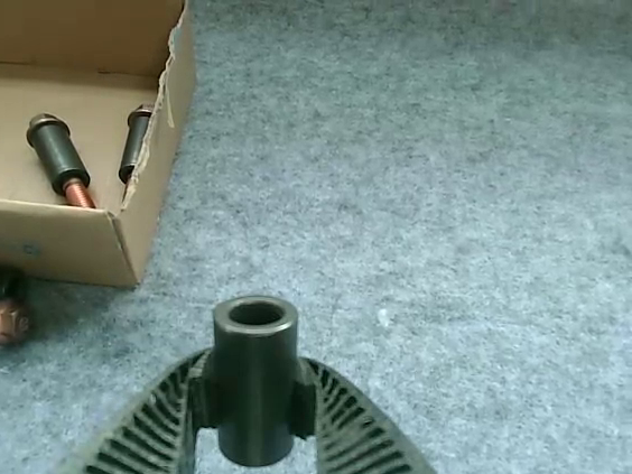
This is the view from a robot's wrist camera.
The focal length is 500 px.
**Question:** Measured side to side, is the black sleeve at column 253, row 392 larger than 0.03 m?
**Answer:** nope

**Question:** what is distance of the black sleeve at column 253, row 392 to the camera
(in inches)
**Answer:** 4.0 in

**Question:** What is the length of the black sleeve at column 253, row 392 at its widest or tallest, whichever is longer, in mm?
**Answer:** 38 mm

